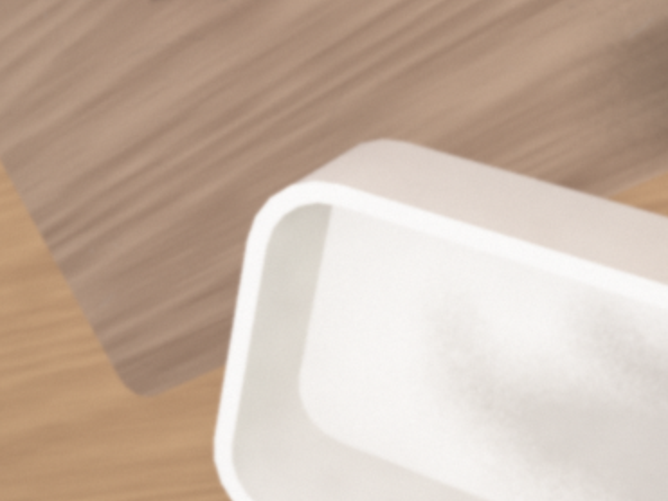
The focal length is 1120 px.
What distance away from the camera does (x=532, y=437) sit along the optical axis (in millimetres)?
425

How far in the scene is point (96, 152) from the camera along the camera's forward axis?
0.46 meters

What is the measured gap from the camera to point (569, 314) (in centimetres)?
40.5

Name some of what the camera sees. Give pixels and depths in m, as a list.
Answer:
- bin [593,408]: 0.413 m

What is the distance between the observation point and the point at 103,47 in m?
0.45

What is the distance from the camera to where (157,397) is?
492 millimetres

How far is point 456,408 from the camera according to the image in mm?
434

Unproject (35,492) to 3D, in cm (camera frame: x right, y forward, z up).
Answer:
(-14.3, 53.7, -11.6)

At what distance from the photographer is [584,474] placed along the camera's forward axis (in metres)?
0.42

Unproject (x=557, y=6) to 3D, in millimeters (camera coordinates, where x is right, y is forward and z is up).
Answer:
(75, 377, 82)

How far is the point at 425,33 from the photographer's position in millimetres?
397
